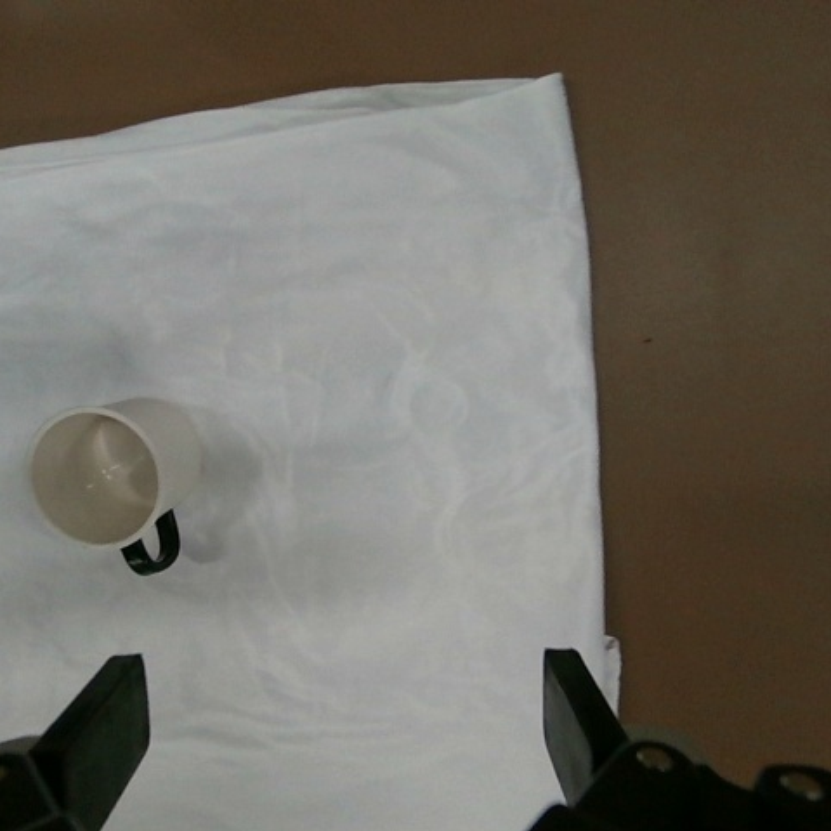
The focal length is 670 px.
**Question:** To get my fingers lined up with the cloth at column 342, row 273, which way and how far do I move sideways? A rough figure will do.
**Answer:** left: 2 centimetres

**Question:** With 15 centimetres more along my pointing direction, would I still be short of the white mug at column 118, row 464? True or false?
**Answer:** true

**Question:** In the wrist image, what vertical offset does the cloth at column 342, row 273 have from the end effector's pointing axis? A rough figure will do.
**Answer:** up: 13 centimetres

**Question:** I need to line up with the white mug at column 118, row 464. How far sideways? A rough figure will do.
**Answer:** left: 19 centimetres

**Question:** How far past the fingertips, in the pointing direction, is the cloth at column 342, row 273? A rough figure will do.
**Answer:** about 35 centimetres

